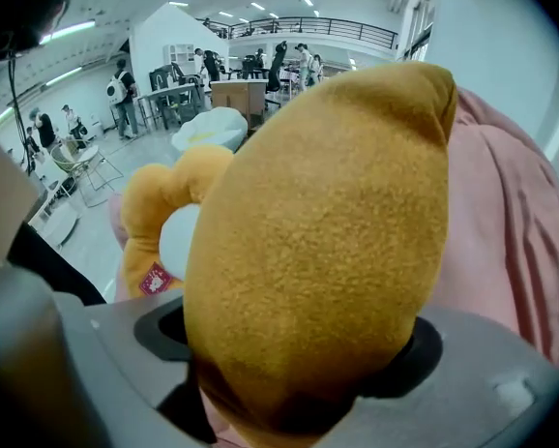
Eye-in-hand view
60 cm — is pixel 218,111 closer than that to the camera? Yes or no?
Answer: no
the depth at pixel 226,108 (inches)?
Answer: 54.0 in from the camera.
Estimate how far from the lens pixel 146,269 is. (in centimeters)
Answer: Looks like 16.5 cm.
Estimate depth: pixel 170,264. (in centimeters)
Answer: Roughly 16.7 cm from the viewpoint.
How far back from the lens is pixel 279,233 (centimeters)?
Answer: The depth is 5.7 cm.
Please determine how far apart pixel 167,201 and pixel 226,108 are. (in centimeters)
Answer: Around 183.2 cm, point to point.
